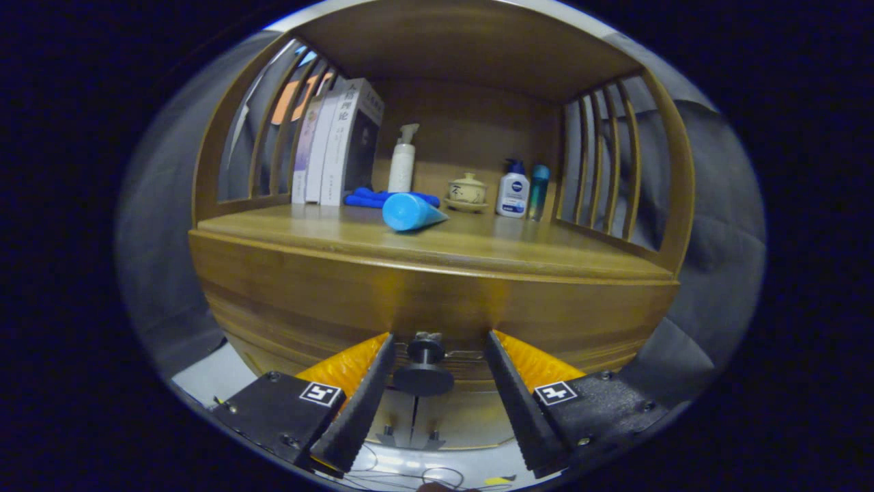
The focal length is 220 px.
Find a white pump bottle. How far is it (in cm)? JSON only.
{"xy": [405, 151], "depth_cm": 37.9}
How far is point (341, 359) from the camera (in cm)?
9.6
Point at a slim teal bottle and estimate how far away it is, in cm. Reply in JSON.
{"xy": [541, 171], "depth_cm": 40.8}
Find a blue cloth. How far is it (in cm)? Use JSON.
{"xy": [362, 199], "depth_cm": 31.3}
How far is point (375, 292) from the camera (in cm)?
12.5
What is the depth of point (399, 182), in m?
0.40
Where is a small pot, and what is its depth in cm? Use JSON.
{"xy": [466, 192], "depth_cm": 37.6}
